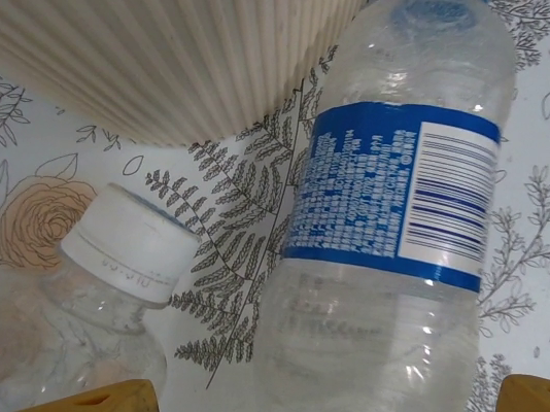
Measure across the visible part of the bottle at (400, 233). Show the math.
Real size ≈ 4.9 cm
Endpoints: (291, 216), (484, 247)
Size in the image = √((484 − 291)² + (247 − 216)²) = 195 px
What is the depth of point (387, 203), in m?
0.093
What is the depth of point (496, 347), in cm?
14.8
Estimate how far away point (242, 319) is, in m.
0.145
